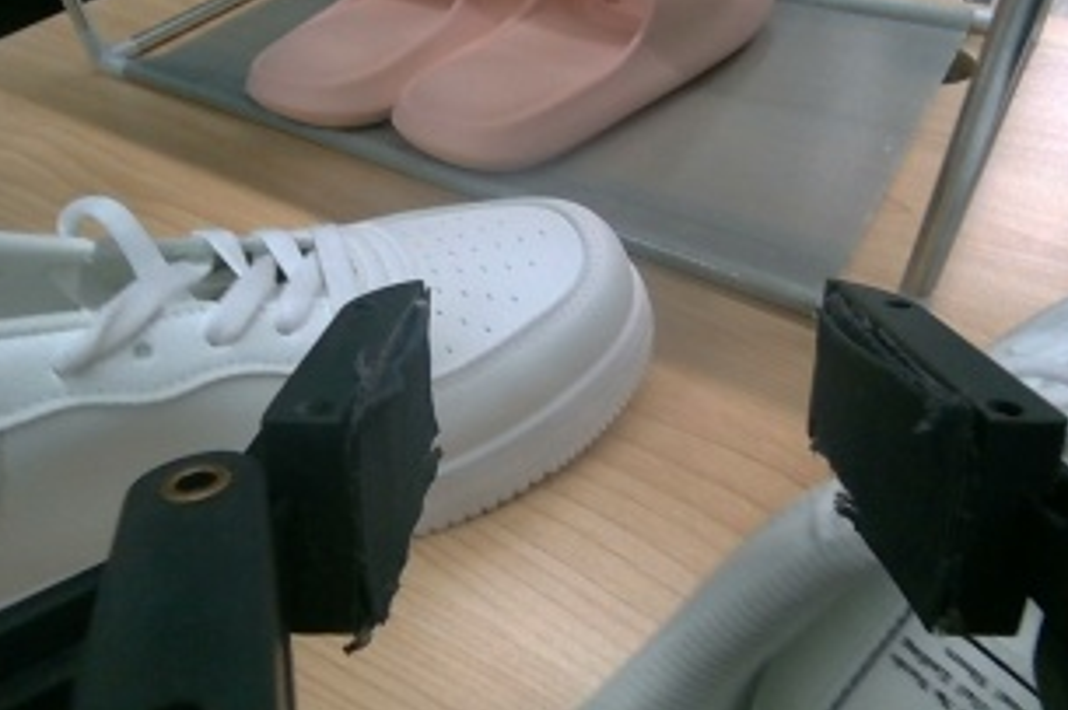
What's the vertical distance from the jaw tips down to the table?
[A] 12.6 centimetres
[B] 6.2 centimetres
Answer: A
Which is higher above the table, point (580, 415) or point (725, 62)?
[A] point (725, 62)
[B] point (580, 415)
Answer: B
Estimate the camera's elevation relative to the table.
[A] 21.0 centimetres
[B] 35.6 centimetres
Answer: A
